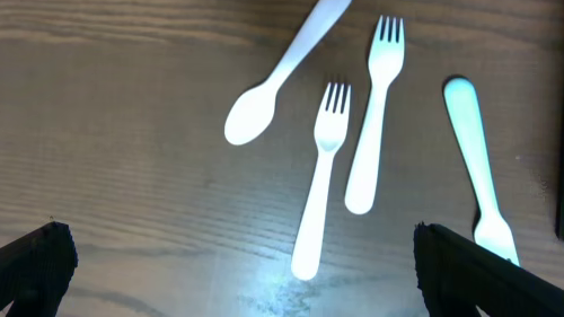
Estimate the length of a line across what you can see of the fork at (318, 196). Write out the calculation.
Actual size ≈ 16.2 cm
Edges: (304, 278), (338, 84)
Apparent size = √((338 − 304)² + (278 − 84)²) = 197 px
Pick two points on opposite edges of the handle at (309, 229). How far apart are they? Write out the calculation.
Actual size ≈ 10.6 cm
Edges: (302, 279), (322, 152)
Apparent size = √((322 − 302)² + (279 − 152)²) = 129 px
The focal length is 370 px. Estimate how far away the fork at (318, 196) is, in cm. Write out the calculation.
Distance from the camera = focal length × actual size ÷ apparent size = 370 × 16.2 ÷ 197 = 30.4 cm
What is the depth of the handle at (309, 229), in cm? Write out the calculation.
Distance from the camera = focal length × actual size ÷ apparent size = 370 × 10.6 ÷ 129 = 30.4 cm
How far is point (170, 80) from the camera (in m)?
0.330
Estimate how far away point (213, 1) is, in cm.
32.6
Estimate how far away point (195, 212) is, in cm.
31.9
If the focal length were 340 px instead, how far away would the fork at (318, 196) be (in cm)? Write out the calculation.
Distance from the camera = focal length × actual size ÷ apparent size = 340 × 16.2 ÷ 197 = 28.0 cm
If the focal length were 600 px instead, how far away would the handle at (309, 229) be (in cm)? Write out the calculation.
Distance from the camera = focal length × actual size ÷ apparent size = 600 × 10.6 ÷ 129 = 49.3 cm
